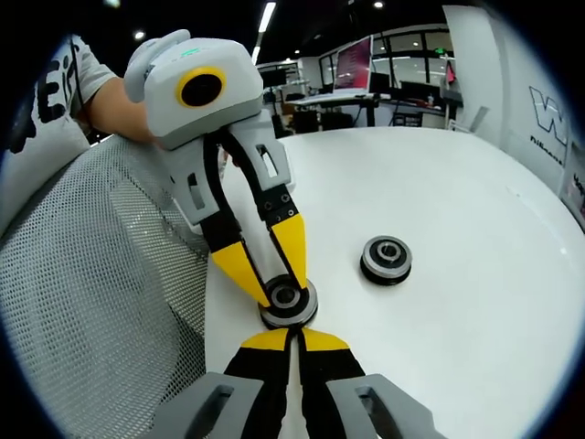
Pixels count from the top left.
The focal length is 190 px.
Is the surface at [201, 187] in excess of 20 cm from the lens? (yes/no)
Answer:
no
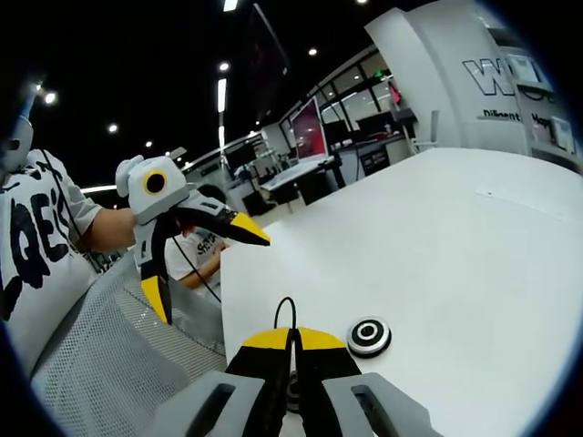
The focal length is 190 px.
Is the surface at [220, 218] in excess of 10 cm from the lens? (yes/no)
Answer:
yes
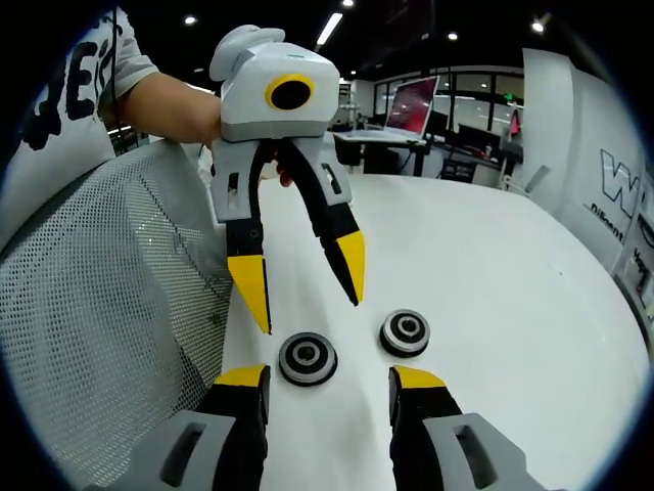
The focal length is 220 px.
Is the surface at [403, 204] in excess of 88 cm from the lens? (yes/no)
Answer:
no
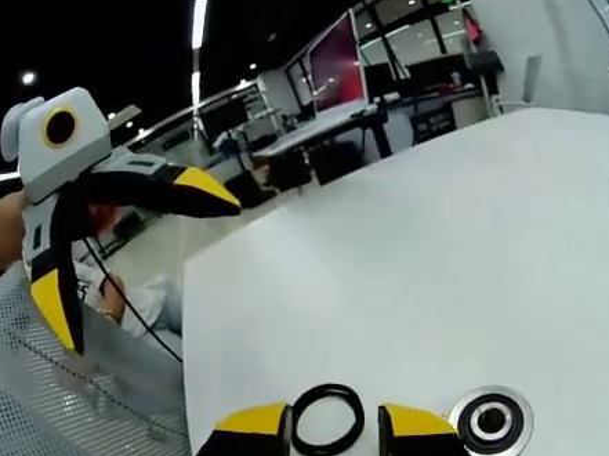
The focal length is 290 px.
Is the surface at [416, 267] in excess of 10 cm from the lens? (yes/no)
Answer:
yes
